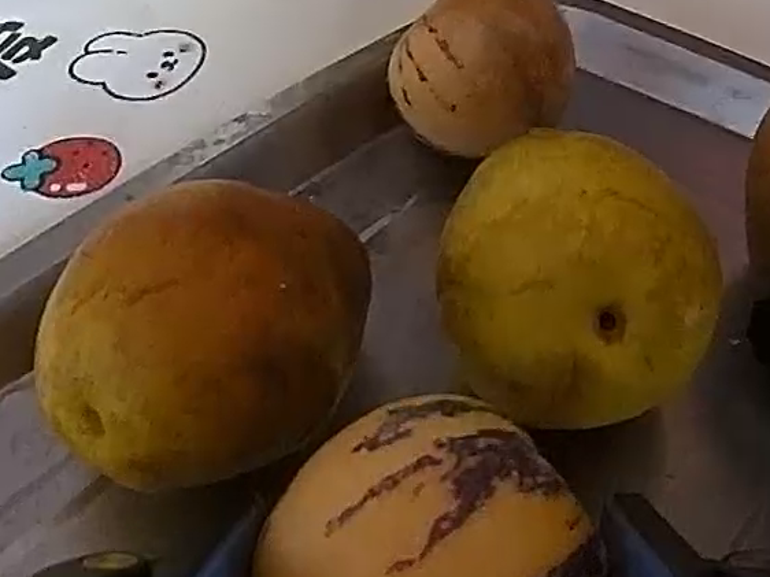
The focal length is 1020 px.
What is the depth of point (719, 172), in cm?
27.2
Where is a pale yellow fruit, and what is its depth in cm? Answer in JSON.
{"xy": [577, 272], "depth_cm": 17.1}
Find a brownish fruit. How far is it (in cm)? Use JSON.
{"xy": [478, 74], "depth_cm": 24.0}
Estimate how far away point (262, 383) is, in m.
0.160
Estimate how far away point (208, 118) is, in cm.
27.5
